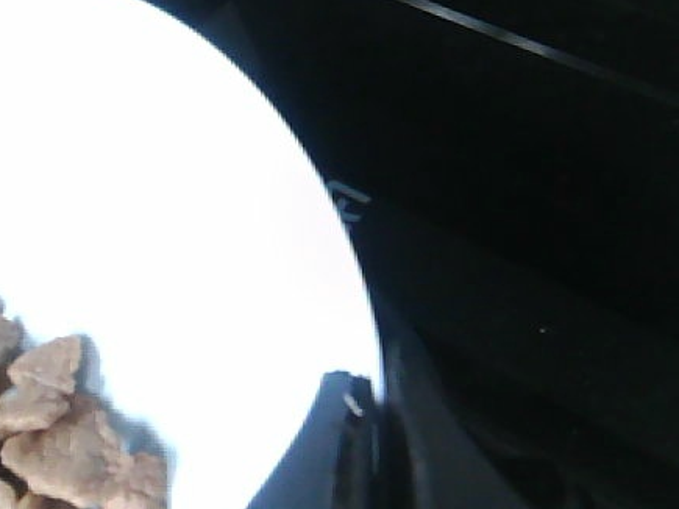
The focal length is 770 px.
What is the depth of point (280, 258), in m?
0.125
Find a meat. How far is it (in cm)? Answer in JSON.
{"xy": [74, 461], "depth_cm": 14.2}
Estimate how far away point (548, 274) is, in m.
0.197
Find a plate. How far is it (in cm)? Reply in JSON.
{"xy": [71, 147], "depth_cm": 14.7}
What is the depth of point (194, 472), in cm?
14.0
